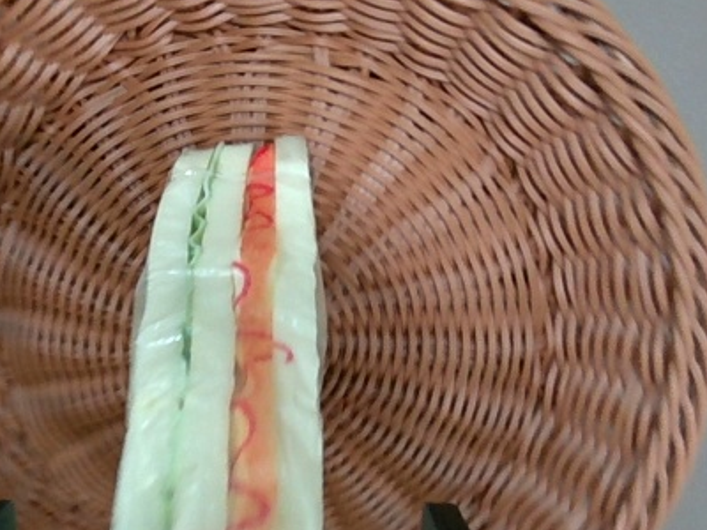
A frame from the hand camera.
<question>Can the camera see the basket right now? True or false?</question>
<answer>true</answer>
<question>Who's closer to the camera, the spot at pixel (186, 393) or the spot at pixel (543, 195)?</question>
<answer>Going with the spot at pixel (186, 393).</answer>
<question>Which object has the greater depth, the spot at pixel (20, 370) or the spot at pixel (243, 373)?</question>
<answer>It would be the spot at pixel (20, 370).</answer>
